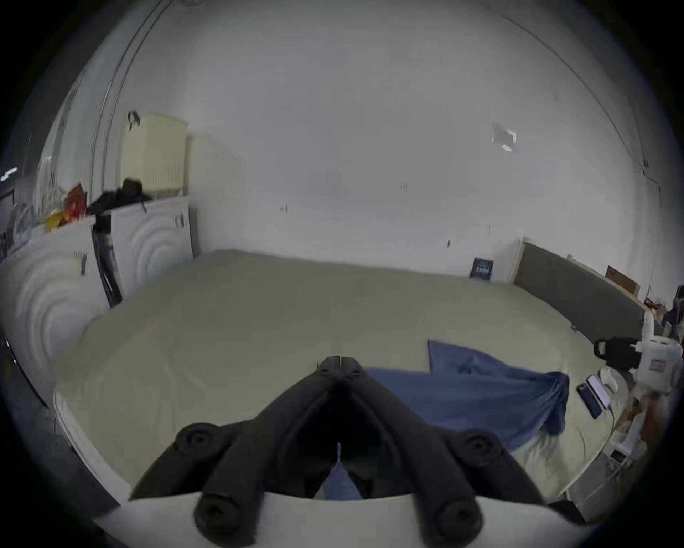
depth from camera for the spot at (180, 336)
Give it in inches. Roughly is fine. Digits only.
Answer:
16
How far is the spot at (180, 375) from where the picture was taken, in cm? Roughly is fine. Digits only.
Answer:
30
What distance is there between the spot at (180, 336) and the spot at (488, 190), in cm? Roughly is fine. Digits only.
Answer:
158
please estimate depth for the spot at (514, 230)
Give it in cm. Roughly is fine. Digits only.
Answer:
104
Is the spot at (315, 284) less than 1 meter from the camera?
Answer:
Yes.
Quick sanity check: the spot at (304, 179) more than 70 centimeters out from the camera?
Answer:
Yes.
